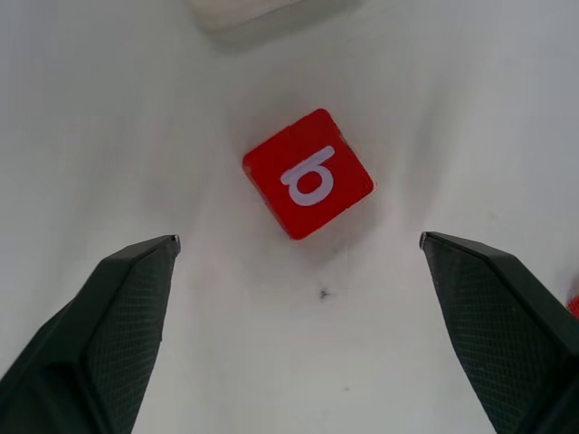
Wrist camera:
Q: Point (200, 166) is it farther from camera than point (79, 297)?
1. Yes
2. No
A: 1
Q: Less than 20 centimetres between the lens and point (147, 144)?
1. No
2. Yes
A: 2
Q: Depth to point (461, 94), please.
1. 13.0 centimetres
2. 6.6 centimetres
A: 1
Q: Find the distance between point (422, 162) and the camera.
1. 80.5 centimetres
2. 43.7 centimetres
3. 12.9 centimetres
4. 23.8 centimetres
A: 3
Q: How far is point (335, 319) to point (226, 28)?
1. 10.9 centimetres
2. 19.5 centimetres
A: 1
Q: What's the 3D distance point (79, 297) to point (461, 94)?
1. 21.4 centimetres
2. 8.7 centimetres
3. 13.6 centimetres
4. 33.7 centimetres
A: 3
